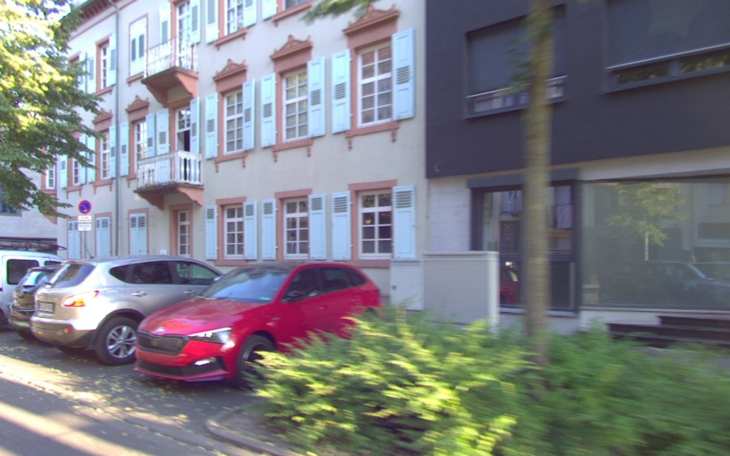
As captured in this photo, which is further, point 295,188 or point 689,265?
point 295,188

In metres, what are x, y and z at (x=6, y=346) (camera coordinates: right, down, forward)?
(-6.54, 2.10, 8.49)

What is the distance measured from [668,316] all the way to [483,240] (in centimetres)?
331

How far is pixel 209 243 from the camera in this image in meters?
15.0

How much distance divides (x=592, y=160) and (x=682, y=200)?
159cm

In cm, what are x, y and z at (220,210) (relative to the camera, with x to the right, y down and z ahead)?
(-439, -53, 1494)

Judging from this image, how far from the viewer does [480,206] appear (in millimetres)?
10495

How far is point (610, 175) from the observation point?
9.19 metres

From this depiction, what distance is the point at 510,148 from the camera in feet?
32.7

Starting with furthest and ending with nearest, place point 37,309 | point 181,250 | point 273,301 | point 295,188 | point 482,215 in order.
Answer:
point 181,250, point 295,188, point 482,215, point 37,309, point 273,301

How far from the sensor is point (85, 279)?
6.78 metres

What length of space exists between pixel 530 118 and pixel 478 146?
594cm

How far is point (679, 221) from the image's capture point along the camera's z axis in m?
9.12

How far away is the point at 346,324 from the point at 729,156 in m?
6.35

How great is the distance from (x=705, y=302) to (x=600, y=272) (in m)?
1.63

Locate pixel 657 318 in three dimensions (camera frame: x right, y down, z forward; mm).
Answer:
(4892, 1499, 8982)

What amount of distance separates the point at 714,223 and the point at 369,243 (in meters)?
6.57

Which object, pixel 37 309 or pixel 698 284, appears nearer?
pixel 37 309

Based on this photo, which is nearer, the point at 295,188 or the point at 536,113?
the point at 536,113

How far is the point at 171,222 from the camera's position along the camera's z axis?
53.3 ft

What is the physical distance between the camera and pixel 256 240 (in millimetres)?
13894

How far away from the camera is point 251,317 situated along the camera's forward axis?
579 cm

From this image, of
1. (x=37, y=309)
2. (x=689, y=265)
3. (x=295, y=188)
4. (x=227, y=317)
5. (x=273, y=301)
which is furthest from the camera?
(x=295, y=188)
